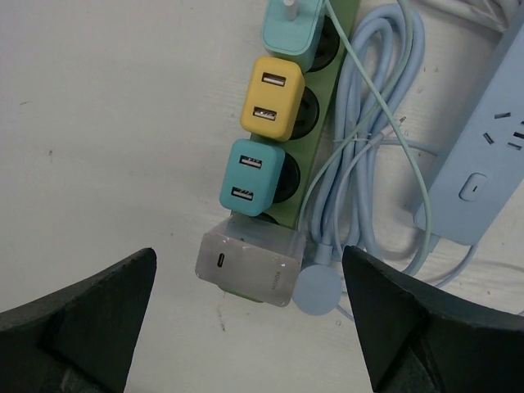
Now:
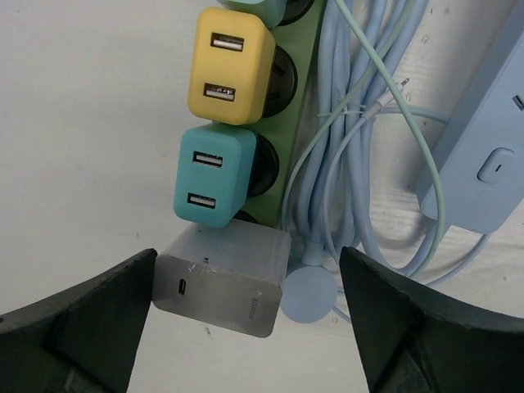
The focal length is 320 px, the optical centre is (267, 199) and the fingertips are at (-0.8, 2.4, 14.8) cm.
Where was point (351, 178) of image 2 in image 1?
[358, 191]
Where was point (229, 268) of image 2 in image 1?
[260, 246]
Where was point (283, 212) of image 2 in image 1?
[301, 216]
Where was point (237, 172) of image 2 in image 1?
[271, 173]
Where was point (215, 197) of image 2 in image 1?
[253, 192]
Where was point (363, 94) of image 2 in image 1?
[369, 126]
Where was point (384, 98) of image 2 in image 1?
[386, 130]
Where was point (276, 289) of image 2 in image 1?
[296, 264]
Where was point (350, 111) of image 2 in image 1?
[359, 139]
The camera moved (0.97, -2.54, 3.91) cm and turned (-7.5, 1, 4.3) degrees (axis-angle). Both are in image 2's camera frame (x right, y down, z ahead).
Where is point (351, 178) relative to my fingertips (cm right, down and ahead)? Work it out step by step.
Same point in image 1: (358, 191)
Lens distortion: small
Without the rotation = (358, 191) rotated by (7.5, -1, -4.3) degrees = (351, 142)
Disparity in y = 142 − 178 = -36 px
Pixels from centre = 142 − 199 = -57 px
Depth = (focal length × move down − pixels from centre × move ahead) / disparity = (320 × (-2.54) − (-57) × 3.91) / (-36) = (-812.8 − (-222.87)) / (-36) = -589.93 / (-36) = 16.4 cm
Right of the camera = (x − centre x) × depth / focal length = (351 − 267) × 16.4 / 320 = 4.3 cm
Down from the camera = (y − centre y) × depth / focal length = (178 − 199) × 16.4 / 320 = -1.1 cm
Offset = (right, down, depth) − fingertips = (4.3, -1.1, 16.4) − (-0.8, 2.4, 14.8) = (5.1, -3.5, 1.6) cm
Between the fingers? no
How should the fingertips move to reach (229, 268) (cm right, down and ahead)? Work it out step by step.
Same point in image 1: (260, 246)
Lens distortion: small
Without the rotation = (260, 246) rotated by (7.5, -1, -4.3) degrees = (256, 204)
Disparity in y = 204 − 268 = -64 px
Pixels from centre = 204 − 199 = 5 px
Depth = (focal length × move down − pixels from centre × move ahead) / disparity = (320 × (-2.54) − 5 × 3.91) / (-64) = (-812.8 − 19.55) / (-64) = -832.35 / (-64) = 13.0 cm
Right of the camera = (x − centre x) × depth / focal length = (229 − 267) × 13.0 / 320 = -1.5 cm
Down from the camera = (y − centre y) × depth / focal length = (268 − 199) × 13.0 / 320 = 2.8 cm
Offset = (right, down, depth) − fingertips = (-1.5, 2.8, 13.0) − (-0.8, 2.4, 14.8) = (-0.7, 0.4, -1.8) cm
Between the fingers? maybe
